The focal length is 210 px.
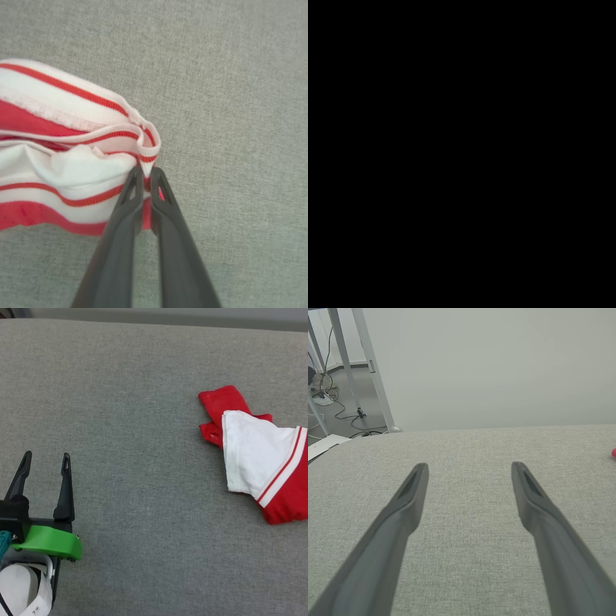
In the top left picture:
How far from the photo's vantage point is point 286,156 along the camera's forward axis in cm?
15.9

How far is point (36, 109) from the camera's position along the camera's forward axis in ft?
0.344

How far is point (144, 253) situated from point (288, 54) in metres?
0.182

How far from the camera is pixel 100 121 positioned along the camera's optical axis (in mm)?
115

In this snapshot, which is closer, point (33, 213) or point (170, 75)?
point (33, 213)

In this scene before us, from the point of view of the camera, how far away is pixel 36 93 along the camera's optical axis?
0.106 meters

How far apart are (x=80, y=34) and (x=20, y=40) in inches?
1.33

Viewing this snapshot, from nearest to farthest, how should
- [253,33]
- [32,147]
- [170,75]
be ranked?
[32,147] → [170,75] → [253,33]

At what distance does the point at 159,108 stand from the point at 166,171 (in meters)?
0.039

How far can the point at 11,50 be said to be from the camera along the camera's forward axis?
0.109 m

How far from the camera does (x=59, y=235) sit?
11.1cm

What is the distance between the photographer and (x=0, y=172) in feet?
0.322

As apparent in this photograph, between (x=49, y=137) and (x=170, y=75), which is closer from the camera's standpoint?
(x=49, y=137)

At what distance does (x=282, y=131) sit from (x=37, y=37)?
0.571 feet

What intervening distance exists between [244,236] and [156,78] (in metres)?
0.118

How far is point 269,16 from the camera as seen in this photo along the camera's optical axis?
16.8 cm

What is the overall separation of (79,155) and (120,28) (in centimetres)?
8.5

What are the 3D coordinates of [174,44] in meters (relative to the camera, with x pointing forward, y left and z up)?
(0.139, -0.014, 0.072)

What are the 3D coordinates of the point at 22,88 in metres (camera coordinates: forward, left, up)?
(0.104, 0.069, 0.034)

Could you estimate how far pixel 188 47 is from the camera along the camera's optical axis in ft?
0.466

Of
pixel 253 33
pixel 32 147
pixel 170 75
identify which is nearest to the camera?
pixel 32 147

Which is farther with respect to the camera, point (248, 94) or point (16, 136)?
point (248, 94)

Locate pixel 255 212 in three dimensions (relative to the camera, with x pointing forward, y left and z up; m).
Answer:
(0.147, -0.068, -0.040)
